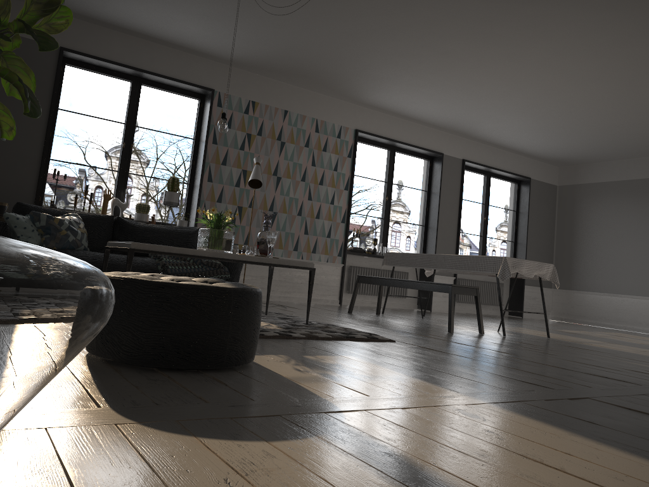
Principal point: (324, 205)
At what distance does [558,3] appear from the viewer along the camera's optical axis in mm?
4959

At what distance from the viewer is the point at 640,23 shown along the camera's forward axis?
5154 millimetres

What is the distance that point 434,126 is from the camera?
919 cm

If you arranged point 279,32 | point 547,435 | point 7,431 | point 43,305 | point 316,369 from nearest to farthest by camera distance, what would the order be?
point 43,305 → point 7,431 → point 547,435 → point 316,369 → point 279,32

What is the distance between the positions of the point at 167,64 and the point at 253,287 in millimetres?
5160

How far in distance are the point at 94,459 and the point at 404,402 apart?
1158mm

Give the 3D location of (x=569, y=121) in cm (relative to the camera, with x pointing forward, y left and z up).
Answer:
(821, -359, 123)

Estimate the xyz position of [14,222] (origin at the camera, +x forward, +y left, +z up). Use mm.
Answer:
(4585, 2537, -140)

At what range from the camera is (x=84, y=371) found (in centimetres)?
198

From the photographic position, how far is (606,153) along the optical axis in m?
9.74

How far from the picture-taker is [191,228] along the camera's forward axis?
5.92 meters

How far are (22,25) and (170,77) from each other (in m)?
5.29

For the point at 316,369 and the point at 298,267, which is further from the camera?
the point at 298,267

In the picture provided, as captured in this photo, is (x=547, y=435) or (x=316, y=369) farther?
(x=316, y=369)

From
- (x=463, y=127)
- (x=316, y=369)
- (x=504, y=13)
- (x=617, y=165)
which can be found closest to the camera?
(x=316, y=369)

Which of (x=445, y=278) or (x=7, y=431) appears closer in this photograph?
(x=7, y=431)

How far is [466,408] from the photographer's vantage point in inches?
79.9

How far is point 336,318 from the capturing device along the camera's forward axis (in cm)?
561

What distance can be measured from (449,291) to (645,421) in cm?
328

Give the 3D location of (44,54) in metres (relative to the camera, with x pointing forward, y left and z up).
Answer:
(6.15, 3.07, 1.66)

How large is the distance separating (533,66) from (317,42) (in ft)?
8.07

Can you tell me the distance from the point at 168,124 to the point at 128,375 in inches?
1504

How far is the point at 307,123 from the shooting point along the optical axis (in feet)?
26.1
